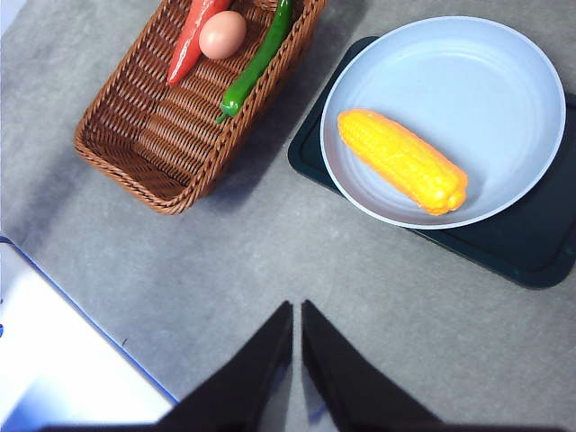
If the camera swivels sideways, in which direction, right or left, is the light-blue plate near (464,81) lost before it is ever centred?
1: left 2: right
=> 1
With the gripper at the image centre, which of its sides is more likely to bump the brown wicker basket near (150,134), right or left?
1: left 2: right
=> 1
